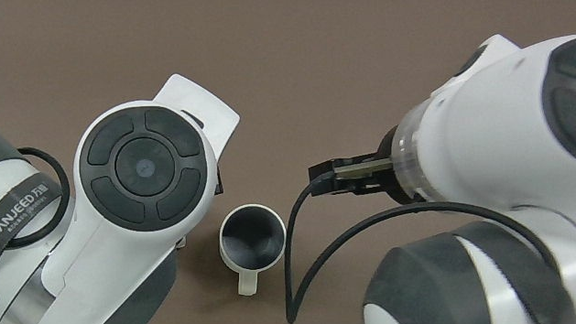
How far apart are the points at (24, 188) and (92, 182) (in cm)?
6.4
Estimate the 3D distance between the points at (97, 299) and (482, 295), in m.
0.207
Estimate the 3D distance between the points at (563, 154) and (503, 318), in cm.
8.6
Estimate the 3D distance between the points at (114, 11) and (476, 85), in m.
0.651
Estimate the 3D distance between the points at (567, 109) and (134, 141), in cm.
21.0
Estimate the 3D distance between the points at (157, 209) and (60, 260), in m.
0.065
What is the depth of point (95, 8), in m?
0.890
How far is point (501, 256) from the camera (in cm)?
33.3
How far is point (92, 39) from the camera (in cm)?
88.9
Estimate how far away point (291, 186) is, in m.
0.868
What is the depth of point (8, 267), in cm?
35.9
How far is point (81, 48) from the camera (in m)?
0.887
